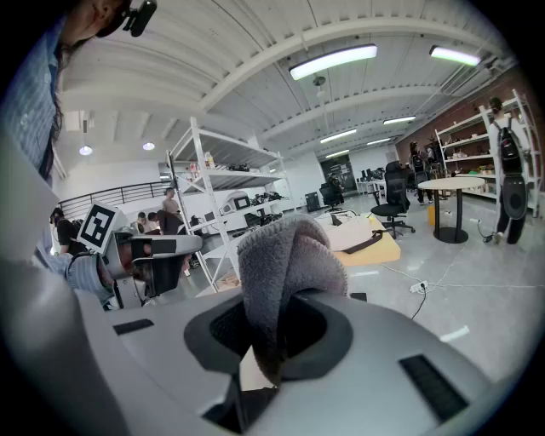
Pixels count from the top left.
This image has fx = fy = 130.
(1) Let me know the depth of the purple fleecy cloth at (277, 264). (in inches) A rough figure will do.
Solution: Roughly 3 in.
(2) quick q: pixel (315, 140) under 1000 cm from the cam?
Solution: Yes
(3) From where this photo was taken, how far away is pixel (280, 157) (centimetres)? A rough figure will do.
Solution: I'd say 251 cm.
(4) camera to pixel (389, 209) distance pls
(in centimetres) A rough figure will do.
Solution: I'd estimate 159 cm.
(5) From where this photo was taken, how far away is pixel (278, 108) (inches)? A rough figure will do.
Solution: Around 88 in.
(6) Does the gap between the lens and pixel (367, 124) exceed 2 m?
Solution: Yes
